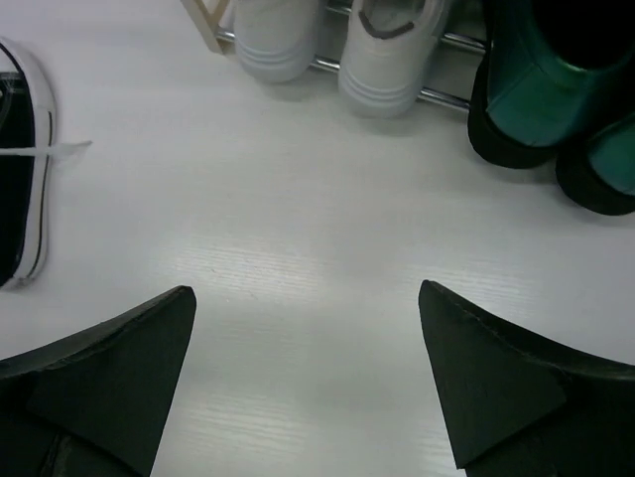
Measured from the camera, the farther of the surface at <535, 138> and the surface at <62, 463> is the surface at <535, 138>.
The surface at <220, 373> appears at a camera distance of 13 inches.
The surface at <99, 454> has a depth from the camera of 3 inches.
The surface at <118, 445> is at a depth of 4 inches.
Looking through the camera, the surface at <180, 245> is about 14 inches away.
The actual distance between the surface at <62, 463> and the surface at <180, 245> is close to 12 inches.
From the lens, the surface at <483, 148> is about 12 inches away.
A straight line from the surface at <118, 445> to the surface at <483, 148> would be 12 inches long.
